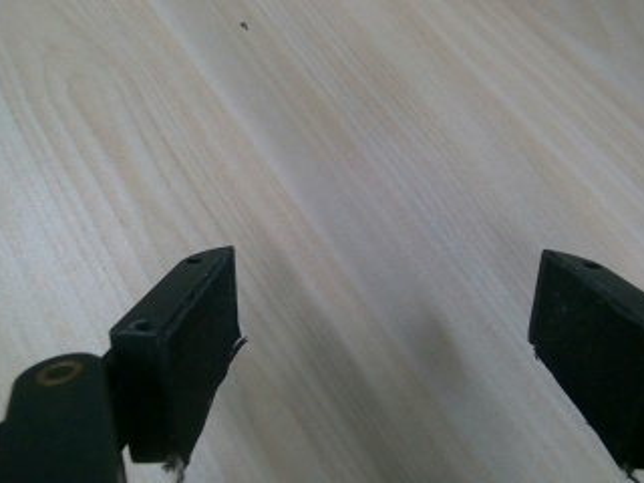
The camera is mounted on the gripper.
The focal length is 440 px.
- pixel column 341, row 67 camera distance: 0.153 metres.
- measured distance pixel column 590, row 214 to pixel column 71, row 39: 0.185 metres.
- closest to lens, pixel column 71, row 39 or pixel column 632, row 369: Pixel column 632, row 369.
- pixel column 310, row 357 depth (from camera): 0.127 metres.
